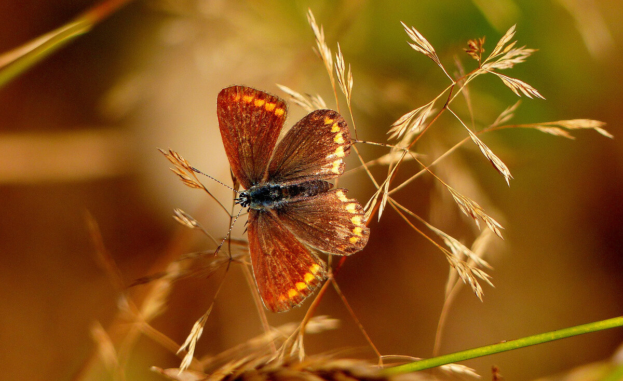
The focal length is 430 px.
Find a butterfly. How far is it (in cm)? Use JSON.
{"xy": [289, 192], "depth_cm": 5.6}
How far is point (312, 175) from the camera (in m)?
0.056
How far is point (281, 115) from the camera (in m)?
0.052
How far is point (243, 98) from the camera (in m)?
0.051
